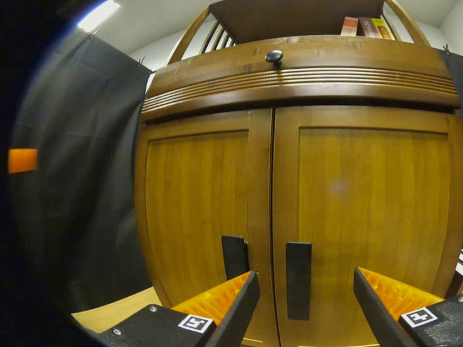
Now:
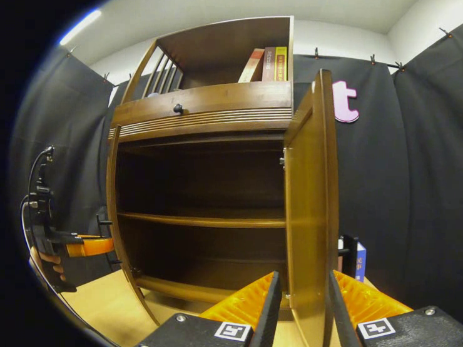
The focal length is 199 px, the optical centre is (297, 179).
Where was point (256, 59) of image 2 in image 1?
[353, 27]
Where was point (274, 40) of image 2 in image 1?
[363, 13]
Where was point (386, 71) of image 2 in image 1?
[462, 63]
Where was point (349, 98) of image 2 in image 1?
hidden
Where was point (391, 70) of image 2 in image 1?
out of view
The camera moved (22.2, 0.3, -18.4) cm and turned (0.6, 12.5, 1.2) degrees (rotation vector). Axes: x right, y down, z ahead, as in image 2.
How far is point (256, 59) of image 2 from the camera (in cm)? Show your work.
In image 1: (353, 27)
Lens distortion: too large to triangulate
Depth ≈ 65.4 cm
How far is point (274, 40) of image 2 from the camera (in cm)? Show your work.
In image 1: (363, 13)
Lens distortion: too large to triangulate
Depth ≈ 70.2 cm
